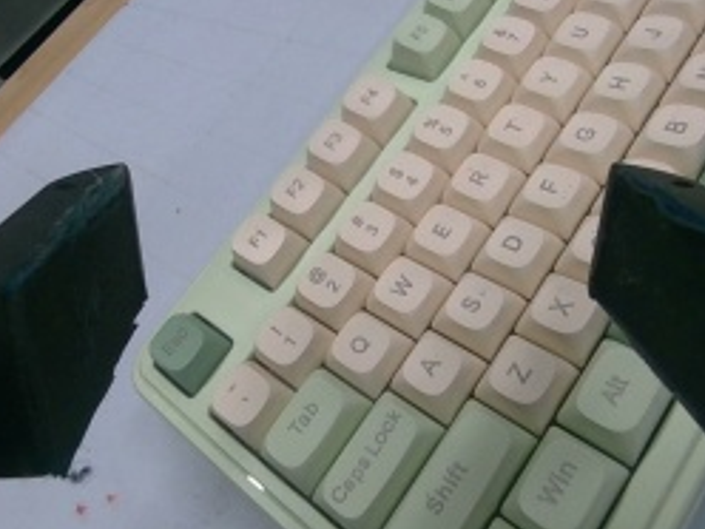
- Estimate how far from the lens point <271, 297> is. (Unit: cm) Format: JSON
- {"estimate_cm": 18.1}
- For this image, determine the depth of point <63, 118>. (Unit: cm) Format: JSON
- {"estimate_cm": 33.5}
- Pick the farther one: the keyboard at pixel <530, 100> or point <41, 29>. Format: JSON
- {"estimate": "point <41, 29>"}
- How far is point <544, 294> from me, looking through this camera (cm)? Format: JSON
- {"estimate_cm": 14.9}
